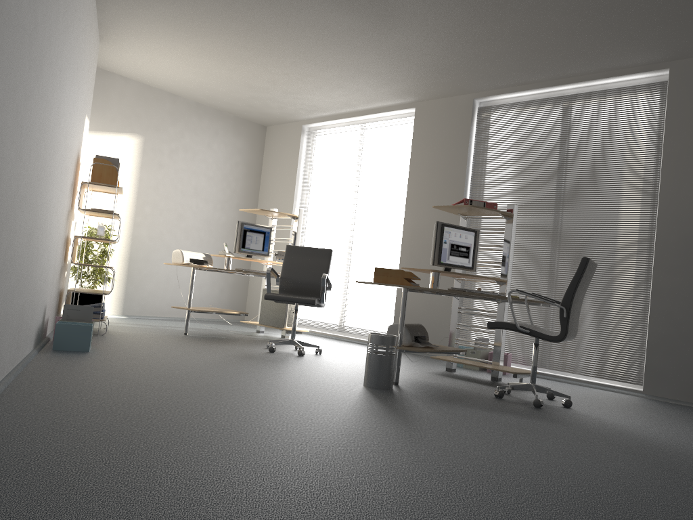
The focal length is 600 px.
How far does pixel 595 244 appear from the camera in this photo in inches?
225

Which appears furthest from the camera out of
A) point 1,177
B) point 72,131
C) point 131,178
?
point 131,178

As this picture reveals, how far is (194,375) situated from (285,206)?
16.5ft

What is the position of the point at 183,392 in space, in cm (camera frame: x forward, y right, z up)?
(331, -90, -73)

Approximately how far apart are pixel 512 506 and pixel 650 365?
3.83m

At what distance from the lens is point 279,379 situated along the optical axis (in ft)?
13.4

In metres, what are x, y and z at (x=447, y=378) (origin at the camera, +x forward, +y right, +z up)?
(5.10, 0.86, -1.00)

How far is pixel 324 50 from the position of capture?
596cm

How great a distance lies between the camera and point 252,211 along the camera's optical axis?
23.5 feet

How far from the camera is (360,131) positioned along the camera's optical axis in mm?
8056

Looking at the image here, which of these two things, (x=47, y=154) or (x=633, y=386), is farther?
(x=633, y=386)

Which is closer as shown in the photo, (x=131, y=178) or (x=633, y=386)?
(x=633, y=386)

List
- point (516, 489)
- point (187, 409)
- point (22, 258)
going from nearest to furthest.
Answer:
1. point (516, 489)
2. point (187, 409)
3. point (22, 258)

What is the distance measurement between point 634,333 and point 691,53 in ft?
8.13

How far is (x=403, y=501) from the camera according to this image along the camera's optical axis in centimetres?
194

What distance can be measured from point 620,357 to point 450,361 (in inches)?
62.5

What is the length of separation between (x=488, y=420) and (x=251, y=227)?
4.26 metres

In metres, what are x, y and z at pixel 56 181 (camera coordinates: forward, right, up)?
(4.18, -2.02, 0.55)

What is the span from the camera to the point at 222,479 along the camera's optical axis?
1.97 meters

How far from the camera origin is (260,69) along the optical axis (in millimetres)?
6699

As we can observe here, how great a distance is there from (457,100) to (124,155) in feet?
13.6

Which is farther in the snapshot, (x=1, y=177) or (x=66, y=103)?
(x=66, y=103)

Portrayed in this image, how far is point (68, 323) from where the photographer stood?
440cm
